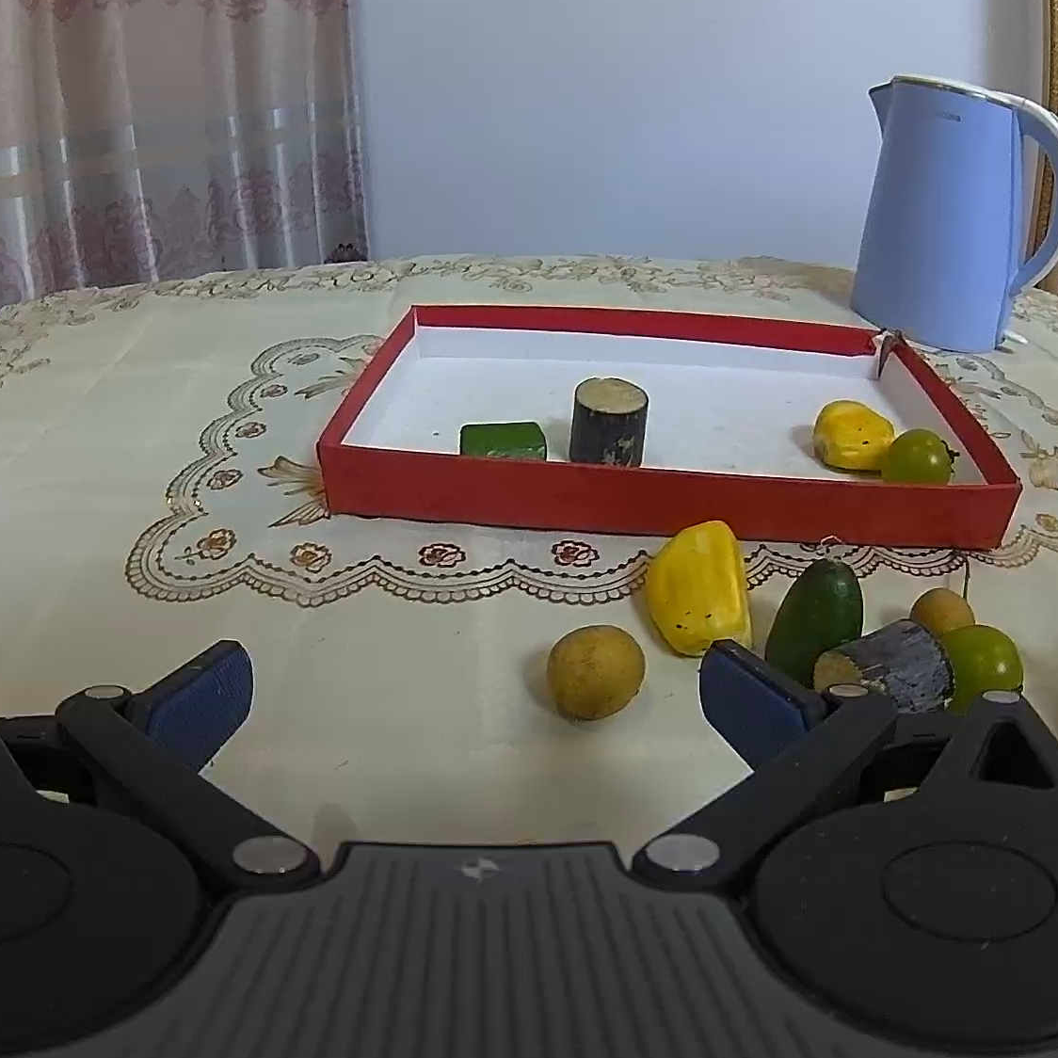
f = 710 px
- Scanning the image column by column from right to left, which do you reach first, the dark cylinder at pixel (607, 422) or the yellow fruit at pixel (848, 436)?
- the yellow fruit
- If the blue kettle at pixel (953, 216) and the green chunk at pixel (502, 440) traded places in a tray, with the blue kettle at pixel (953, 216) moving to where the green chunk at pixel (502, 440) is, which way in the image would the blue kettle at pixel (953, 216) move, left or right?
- left
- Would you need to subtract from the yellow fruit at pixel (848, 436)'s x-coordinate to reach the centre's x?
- yes
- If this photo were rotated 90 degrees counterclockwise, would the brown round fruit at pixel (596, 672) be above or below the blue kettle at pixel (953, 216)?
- below
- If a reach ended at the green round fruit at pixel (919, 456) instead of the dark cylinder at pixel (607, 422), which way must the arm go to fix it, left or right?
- left
